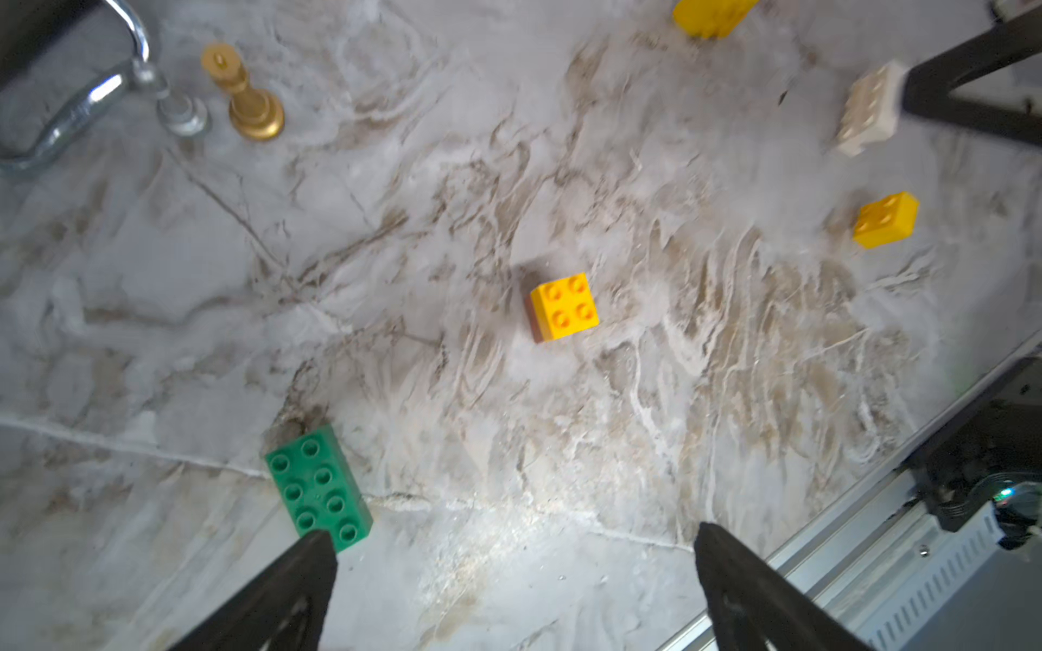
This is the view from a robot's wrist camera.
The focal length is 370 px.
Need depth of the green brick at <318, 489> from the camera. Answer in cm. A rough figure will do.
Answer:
approximately 20 cm
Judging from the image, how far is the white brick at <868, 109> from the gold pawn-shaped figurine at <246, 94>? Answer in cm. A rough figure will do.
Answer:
approximately 47 cm
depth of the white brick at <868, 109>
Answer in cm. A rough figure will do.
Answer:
approximately 32 cm
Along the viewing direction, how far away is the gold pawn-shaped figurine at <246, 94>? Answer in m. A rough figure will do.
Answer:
approximately 0.20 m
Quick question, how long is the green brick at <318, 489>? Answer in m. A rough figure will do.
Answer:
approximately 0.06 m
